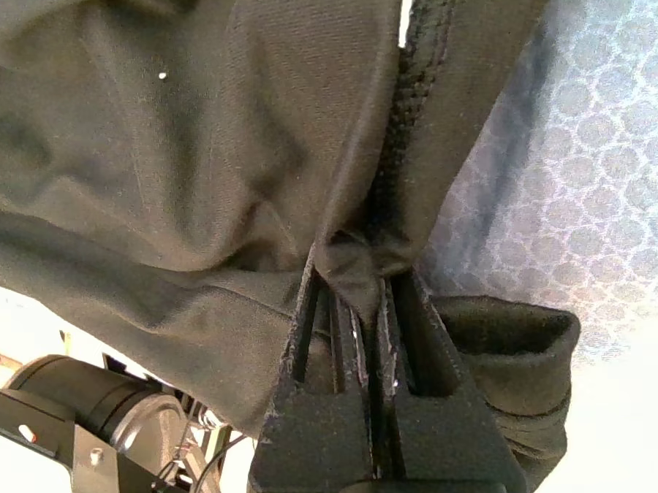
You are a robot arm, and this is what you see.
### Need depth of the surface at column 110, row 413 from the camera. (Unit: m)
Approx. 0.478m

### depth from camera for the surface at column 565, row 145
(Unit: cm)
Approx. 10.6cm

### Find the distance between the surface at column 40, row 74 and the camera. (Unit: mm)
Approx. 142mm

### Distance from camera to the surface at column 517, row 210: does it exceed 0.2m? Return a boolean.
False

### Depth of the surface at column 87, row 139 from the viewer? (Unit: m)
Approx. 0.149m

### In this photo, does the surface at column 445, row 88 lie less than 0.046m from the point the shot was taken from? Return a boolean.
False

